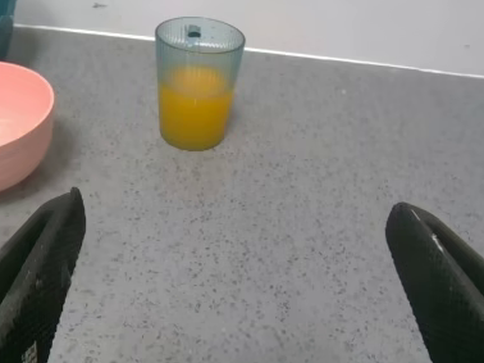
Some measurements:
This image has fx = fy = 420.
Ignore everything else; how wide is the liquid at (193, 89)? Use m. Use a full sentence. The liquid at (193, 89) measures 0.070 m across.
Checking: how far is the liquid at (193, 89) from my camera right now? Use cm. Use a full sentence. The range from the camera to the liquid at (193, 89) is 38.5 cm.
